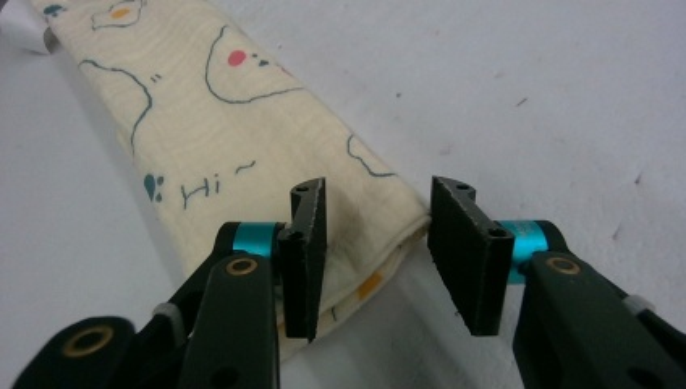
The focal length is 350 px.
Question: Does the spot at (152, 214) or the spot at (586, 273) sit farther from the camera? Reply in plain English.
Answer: Checking the spot at (152, 214) against the spot at (586, 273), the farther from the camera turns out to be the spot at (152, 214).

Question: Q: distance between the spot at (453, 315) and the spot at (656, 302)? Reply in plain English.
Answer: The vector from the spot at (453, 315) to the spot at (656, 302) has a length of 1.9 inches.

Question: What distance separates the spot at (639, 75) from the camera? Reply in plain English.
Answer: Seen from the camera, the spot at (639, 75) lies at a depth of 4.6 inches.

